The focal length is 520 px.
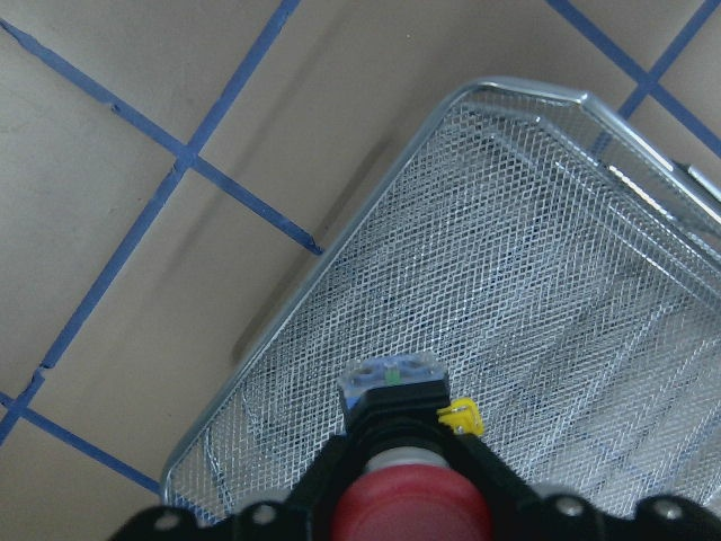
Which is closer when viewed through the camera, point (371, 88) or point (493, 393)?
point (371, 88)

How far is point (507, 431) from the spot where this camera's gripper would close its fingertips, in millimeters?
266

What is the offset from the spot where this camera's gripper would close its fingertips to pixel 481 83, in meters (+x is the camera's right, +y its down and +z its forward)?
(0.037, -0.135, 0.054)

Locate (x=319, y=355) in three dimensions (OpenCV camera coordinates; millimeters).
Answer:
(-32, 62, 388)

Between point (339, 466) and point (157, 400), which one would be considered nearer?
point (339, 466)

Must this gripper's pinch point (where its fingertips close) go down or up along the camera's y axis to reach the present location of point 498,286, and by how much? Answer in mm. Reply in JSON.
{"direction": "up", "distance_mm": 47}

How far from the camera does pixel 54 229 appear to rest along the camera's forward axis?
1.228 ft

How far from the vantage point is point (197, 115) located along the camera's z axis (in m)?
0.364

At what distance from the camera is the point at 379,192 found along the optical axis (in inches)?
9.53

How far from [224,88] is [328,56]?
75 mm

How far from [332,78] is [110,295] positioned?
8.93 inches

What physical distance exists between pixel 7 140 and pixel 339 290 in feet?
0.827

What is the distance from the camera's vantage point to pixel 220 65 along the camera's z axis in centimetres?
35.8

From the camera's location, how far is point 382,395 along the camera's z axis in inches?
6.39

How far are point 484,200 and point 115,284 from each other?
0.276m

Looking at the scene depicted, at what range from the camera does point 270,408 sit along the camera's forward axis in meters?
0.396

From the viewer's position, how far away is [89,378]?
40.1 centimetres

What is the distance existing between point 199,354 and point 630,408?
1.106ft

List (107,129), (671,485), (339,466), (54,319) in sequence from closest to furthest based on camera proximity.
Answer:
(339,466)
(107,129)
(54,319)
(671,485)

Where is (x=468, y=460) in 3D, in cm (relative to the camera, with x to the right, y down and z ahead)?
(2.8, 4.9, 13.7)

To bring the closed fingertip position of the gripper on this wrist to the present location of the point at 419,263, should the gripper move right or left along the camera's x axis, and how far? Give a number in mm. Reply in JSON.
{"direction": "right", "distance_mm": 29}

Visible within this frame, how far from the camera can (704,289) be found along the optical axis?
0.390m

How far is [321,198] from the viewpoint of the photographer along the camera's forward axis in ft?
1.251

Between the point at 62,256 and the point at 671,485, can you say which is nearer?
the point at 62,256

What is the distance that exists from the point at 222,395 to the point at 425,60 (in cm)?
26.0

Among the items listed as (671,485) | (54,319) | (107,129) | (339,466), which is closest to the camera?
(339,466)

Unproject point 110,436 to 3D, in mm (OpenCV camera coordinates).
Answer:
(-199, 131, 413)
